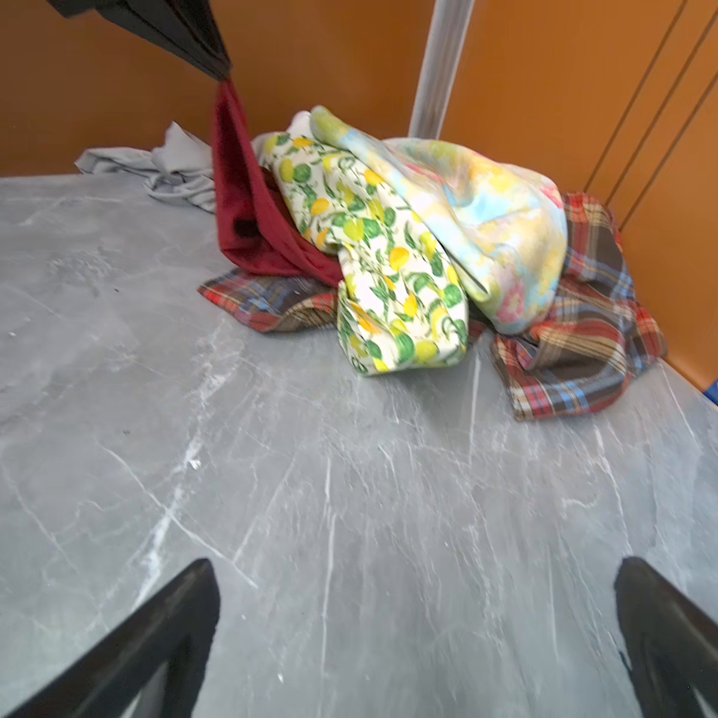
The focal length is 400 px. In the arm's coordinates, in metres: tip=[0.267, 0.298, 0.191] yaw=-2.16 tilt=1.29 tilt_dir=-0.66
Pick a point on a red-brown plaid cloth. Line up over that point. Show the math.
Red-brown plaid cloth: at (567, 367)
Where the gripper would land: (332, 703)
Error right in the image ≈ 0.189 m
Error up in the image ≈ 0.237 m
Image right, in the arm's axes = (cos(yaw), sin(yaw)) = (cos(-2.16), sin(-2.16)) = (-0.556, -0.831)
Image up, in the arm's axes = (-sin(yaw), cos(yaw)) = (0.831, -0.556)
Move = error right × image right + error up × image up = 0.189 × (-0.556, -0.831) + 0.237 × (0.831, -0.556) = (0.092, -0.289) m
New position = tip + move = (0.267, 0.298) + (0.092, -0.289) = (0.359, 0.009) m
Length of the move = √(0.092² + (-0.289)²) = 0.303 m
Lined up to begin with (within 0.02 m)? 0.303 ≥ 0.02, so no
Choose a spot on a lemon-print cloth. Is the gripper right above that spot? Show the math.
Lemon-print cloth: at (403, 315)
Where the gripper would land: (332, 703)
Error right in the image ≈ 0.021 m
Error up in the image ≈ 0.242 m
Image right, in the arm's axes = (cos(yaw), sin(yaw)) = (cos(-2.16), sin(-2.16)) = (-0.556, -0.831)
Image up, in the arm's axes = (-sin(yaw), cos(yaw)) = (0.831, -0.556)
Move = error right × image right + error up × image up = 0.021 × (-0.556, -0.831) + 0.242 × (0.831, -0.556) = (0.189, -0.152) m
New position = tip + move = (0.267, 0.298) + (0.189, -0.152) = (0.456, 0.146) m
Length of the move = √(0.189² + (-0.152)²) = 0.243 m
Lined up (within 0.02 m)? 0.243 ≥ 0.02, so no
